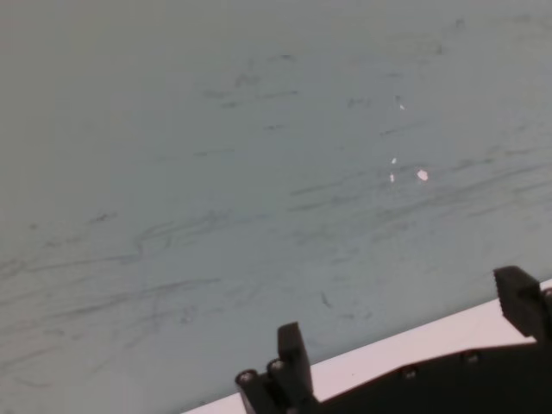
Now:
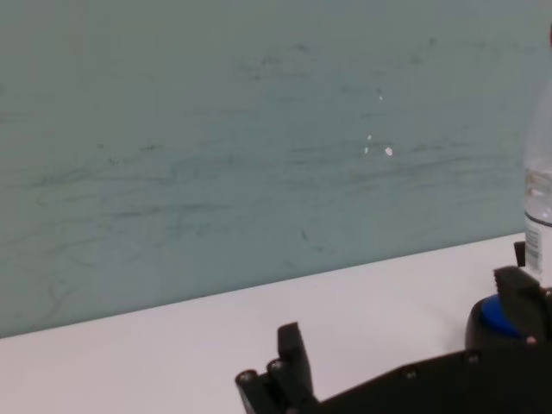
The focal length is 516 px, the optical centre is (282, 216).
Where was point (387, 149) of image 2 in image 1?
[420, 173]
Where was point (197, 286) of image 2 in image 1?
[192, 391]
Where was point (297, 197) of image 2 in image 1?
[310, 254]
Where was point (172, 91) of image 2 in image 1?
[121, 140]
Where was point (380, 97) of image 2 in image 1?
[401, 107]
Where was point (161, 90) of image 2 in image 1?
[106, 141]
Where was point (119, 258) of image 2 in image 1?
[80, 370]
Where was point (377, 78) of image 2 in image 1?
[393, 82]
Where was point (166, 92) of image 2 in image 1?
[113, 142]
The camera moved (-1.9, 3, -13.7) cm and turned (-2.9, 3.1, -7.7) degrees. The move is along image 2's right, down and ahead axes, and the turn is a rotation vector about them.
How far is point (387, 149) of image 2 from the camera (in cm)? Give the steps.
Same point in image 1: (420, 173)
Lens distortion: small
Without the rotation = (420, 173) rotated by (2.9, -3.1, 7.7) degrees = (397, 164)
Disparity in y = 164 - 149 = 15 px
Pixels from centre = 164 - 216 = -52 px
Depth = (focal length * move down - pixels from centre * move ahead) / disparity = (516 * 3 - (-52) * (-13.7)) / 15 = (1548 - 712.4) / 15 = 835.6 / 15 = 55.7 cm
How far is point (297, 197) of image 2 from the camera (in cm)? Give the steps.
Same point in image 1: (310, 254)
Lens distortion: small
Without the rotation = (310, 254) rotated by (2.9, -3.1, 7.7) degrees = (279, 229)
Disparity in y = 229 - 197 = 32 px
Pixels from centre = 229 - 216 = 13 px
Depth = (focal length * move down - pixels from centre * move ahead) / disparity = (516 * 3 - 13 * (-13.7)) / 32 = (1548 - (-178.1)) / 32 = 1726.1 / 32 = 53.9 cm
